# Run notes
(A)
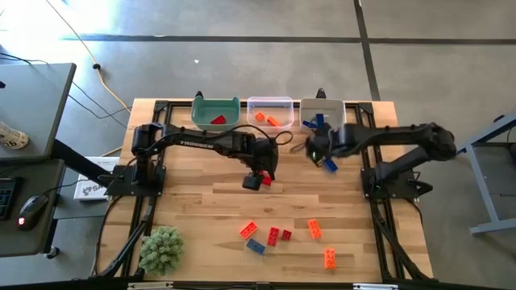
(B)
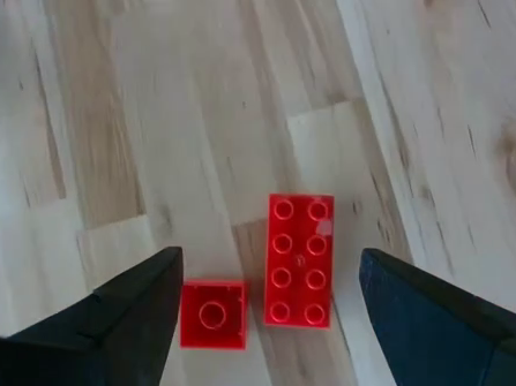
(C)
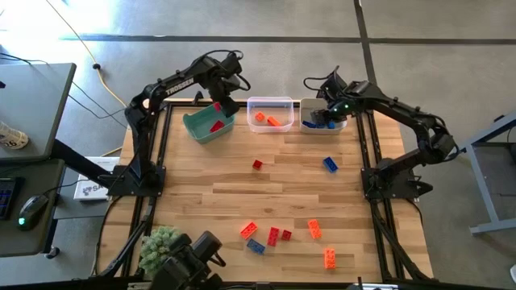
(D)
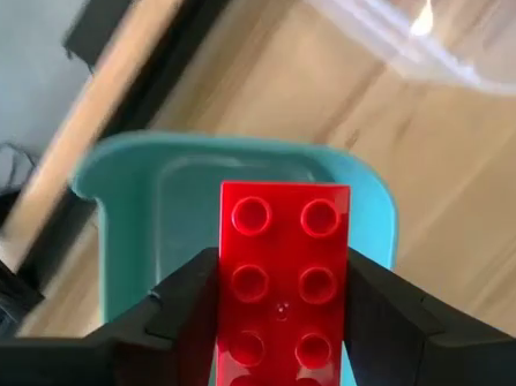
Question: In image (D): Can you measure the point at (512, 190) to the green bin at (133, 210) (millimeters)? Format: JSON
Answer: {"result_mm": 236}

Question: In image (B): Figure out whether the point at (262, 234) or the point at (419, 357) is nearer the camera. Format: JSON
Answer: {"result": "point at (419, 357)"}

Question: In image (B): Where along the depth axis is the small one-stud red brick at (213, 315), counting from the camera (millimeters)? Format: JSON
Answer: {"result_mm": 179}

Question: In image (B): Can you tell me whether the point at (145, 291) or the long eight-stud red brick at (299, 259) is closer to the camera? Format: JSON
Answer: {"result": "point at (145, 291)"}

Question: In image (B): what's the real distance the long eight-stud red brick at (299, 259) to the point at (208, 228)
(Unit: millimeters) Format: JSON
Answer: {"result_mm": 54}

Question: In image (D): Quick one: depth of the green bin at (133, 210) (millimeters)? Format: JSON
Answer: {"result_mm": 230}

